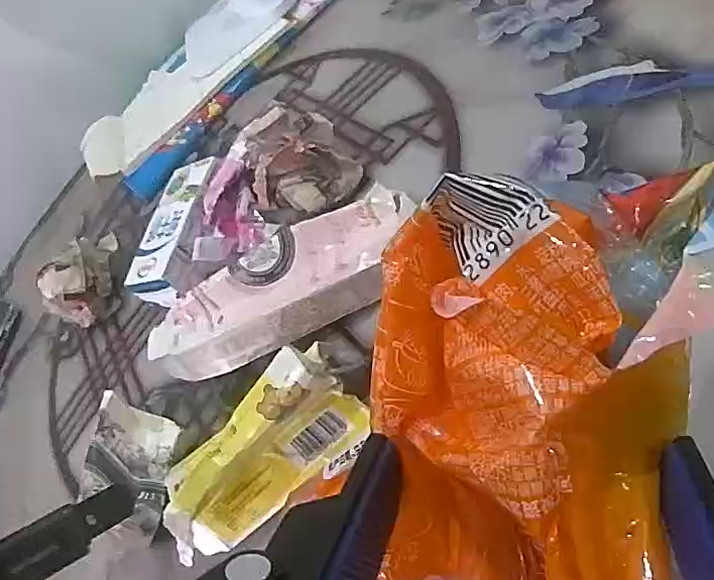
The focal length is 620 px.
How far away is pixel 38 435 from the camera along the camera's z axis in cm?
50.5

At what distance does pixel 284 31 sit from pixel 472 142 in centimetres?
30.1

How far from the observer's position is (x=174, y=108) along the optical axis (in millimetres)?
614

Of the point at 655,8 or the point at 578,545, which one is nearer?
the point at 578,545

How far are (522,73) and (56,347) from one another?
1.587 ft

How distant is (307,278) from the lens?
0.332 meters

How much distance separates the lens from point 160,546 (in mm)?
347

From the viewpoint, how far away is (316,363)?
279 millimetres

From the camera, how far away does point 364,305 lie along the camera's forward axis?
336mm

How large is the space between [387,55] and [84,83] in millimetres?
494

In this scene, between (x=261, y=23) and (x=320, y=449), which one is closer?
(x=320, y=449)

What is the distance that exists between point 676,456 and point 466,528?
0.151 ft

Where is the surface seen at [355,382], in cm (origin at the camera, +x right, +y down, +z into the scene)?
(-0.1, 4.8, 32.2)

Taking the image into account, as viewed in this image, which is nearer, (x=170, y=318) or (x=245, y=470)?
(x=245, y=470)

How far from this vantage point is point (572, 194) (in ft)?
1.005

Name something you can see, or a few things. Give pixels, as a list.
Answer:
- orange plastic wrapper [526,385]

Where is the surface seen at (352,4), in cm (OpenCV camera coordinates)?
(-1.8, -28.7, 58.6)

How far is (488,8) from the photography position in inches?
17.69
